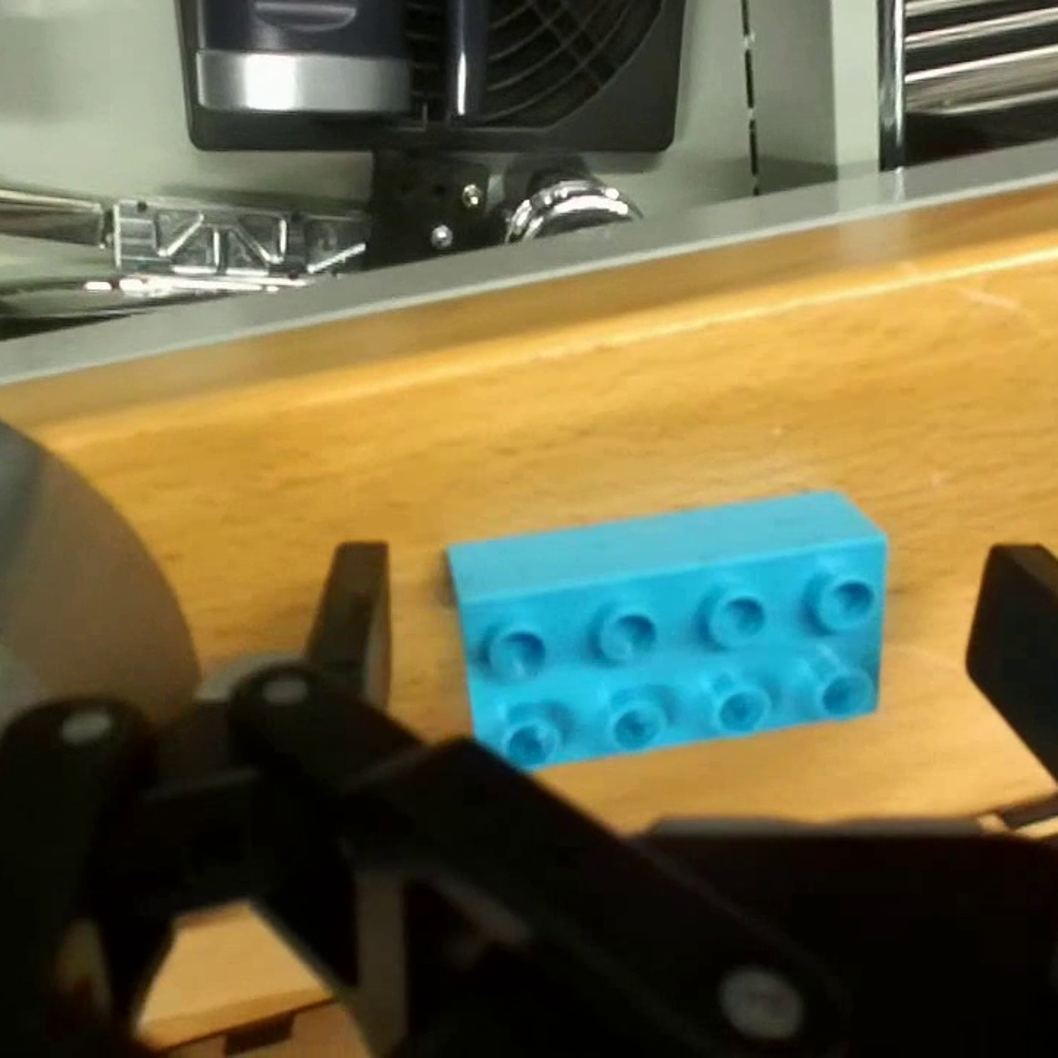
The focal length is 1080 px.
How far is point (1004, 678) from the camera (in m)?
0.153
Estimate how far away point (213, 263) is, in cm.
28.4
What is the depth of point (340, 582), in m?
0.142
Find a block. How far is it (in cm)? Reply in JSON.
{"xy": [676, 634], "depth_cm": 16.0}
